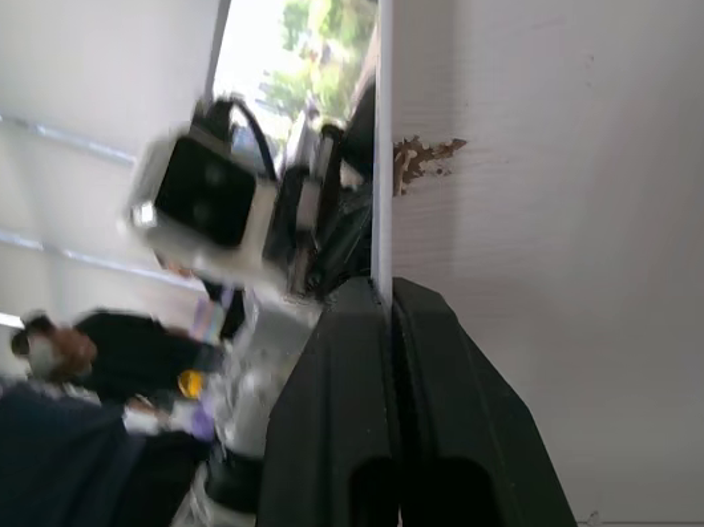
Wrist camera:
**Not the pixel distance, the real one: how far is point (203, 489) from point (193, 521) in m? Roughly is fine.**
About 0.05 meters.

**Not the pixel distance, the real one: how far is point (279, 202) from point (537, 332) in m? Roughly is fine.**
About 0.12 meters.

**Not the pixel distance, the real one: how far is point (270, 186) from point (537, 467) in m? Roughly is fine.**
About 0.17 meters.

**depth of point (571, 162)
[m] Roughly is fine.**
About 0.12 meters.

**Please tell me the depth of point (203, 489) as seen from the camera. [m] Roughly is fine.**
About 0.34 meters.

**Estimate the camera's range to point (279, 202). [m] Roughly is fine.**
About 0.21 meters.

